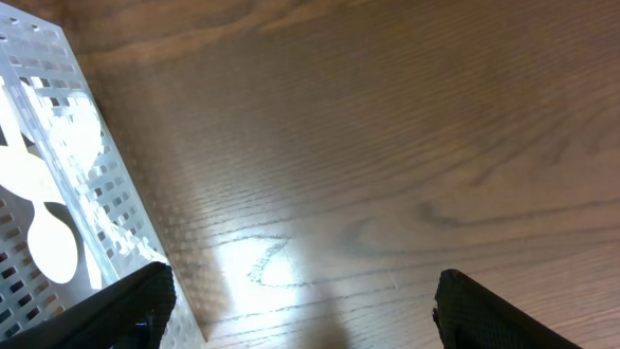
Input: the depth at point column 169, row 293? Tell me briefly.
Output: About 9.3 centimetres from the camera.
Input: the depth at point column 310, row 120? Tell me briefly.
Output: About 29.4 centimetres from the camera.
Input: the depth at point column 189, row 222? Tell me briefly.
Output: About 31.1 centimetres from the camera.
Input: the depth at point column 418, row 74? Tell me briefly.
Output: About 28.9 centimetres from the camera.
